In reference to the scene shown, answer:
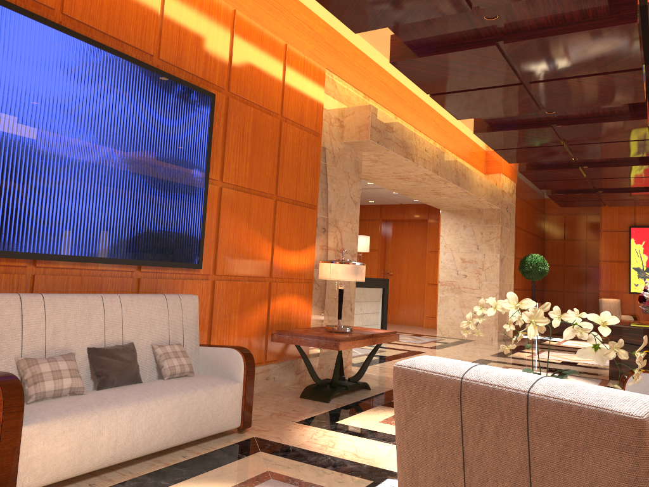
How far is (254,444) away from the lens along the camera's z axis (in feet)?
12.2

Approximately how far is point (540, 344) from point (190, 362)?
9326mm

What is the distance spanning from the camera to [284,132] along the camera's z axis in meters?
5.61

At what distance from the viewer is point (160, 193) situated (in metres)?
4.17

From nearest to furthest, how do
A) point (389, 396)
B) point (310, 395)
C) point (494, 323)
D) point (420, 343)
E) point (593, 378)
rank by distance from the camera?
point (310, 395)
point (389, 396)
point (593, 378)
point (420, 343)
point (494, 323)

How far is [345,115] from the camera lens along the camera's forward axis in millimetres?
6747

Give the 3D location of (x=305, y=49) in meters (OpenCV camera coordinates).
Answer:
(-0.21, -1.83, 5.99)

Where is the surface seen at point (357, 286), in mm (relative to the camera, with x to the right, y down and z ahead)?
(596, 1203, 10256)

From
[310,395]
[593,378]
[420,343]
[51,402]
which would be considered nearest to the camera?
[51,402]

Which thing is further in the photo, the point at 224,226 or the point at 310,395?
the point at 310,395

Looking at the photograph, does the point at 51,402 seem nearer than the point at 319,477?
Yes

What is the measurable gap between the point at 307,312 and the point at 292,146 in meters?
1.75

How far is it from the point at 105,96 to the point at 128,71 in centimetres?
28

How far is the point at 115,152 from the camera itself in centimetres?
382

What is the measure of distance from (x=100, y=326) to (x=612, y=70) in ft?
16.8

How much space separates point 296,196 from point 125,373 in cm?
283

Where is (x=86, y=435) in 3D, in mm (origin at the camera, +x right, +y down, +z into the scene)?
(-1205, 1088, 2844)

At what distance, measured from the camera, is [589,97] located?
629 centimetres

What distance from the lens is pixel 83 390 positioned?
3.10m

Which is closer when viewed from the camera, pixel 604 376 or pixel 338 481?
pixel 338 481

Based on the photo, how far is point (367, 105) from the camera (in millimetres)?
6609

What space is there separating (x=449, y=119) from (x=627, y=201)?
6.00 meters

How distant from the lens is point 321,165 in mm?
6298
